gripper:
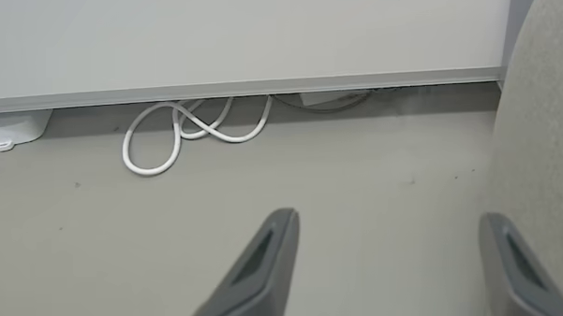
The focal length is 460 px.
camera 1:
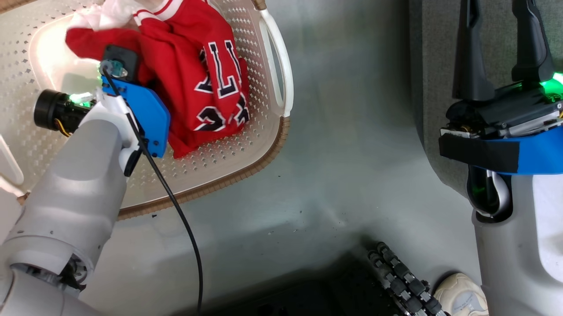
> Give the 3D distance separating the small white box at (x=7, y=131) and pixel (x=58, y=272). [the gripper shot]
~29.4 cm.
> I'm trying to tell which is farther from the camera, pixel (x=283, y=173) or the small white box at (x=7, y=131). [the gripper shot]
The small white box at (x=7, y=131).
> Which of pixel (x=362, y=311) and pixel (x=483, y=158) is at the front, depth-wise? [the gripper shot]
Pixel (x=362, y=311).
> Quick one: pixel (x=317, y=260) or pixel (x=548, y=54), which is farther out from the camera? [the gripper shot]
Pixel (x=317, y=260).
